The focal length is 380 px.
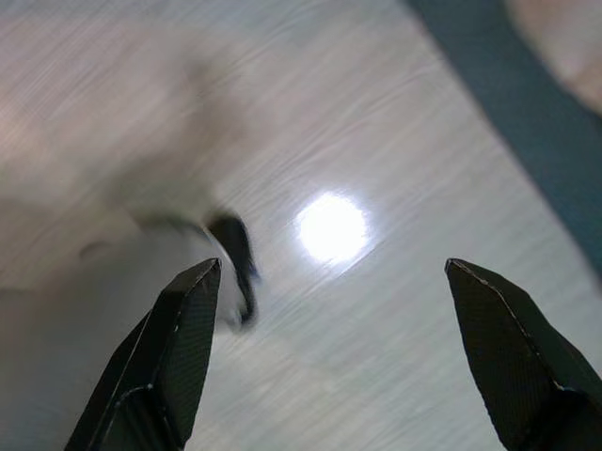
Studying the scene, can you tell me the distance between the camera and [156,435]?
0.073 metres

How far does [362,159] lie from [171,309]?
54.5 centimetres

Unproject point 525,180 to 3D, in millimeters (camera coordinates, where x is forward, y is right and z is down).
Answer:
(594, 350, -62)

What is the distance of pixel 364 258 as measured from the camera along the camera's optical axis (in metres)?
0.625

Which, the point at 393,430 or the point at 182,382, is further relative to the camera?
the point at 393,430

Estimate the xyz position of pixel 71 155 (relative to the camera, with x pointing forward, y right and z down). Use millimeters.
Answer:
(608, -368, -104)

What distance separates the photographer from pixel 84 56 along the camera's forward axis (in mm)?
576

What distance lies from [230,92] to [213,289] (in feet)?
1.761

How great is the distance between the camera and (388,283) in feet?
2.090

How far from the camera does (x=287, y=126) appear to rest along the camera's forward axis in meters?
0.592

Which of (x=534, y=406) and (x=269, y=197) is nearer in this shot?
(x=534, y=406)

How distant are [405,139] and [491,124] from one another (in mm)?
135

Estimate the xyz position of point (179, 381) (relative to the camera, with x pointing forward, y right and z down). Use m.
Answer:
(0.078, -0.025, 0.033)

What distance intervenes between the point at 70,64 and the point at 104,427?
2.183ft

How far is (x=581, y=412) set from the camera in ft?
0.220

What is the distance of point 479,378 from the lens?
94 millimetres

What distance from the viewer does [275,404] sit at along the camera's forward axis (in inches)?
25.10

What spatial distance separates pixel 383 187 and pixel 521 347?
54.9cm

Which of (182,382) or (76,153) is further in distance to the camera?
(76,153)

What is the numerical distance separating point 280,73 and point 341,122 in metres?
0.120

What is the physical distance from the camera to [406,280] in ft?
2.087
